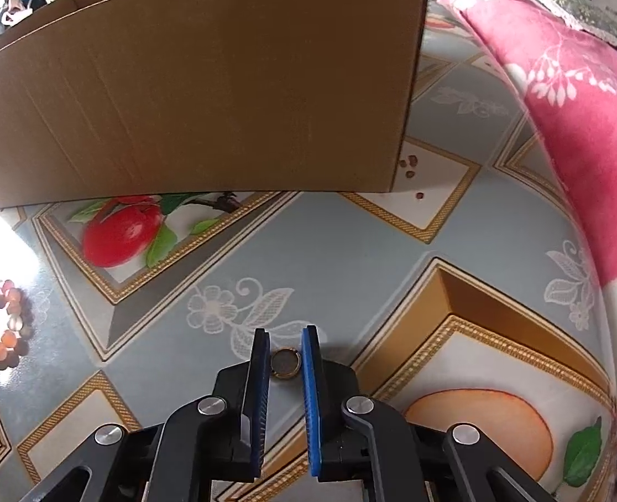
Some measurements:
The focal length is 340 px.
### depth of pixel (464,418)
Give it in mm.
103 millimeters

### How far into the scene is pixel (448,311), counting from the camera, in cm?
13 centimeters

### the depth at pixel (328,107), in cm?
13 centimeters

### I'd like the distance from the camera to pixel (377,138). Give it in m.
0.14 meters

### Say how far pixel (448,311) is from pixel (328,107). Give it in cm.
10 centimeters

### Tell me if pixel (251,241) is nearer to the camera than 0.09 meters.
nope

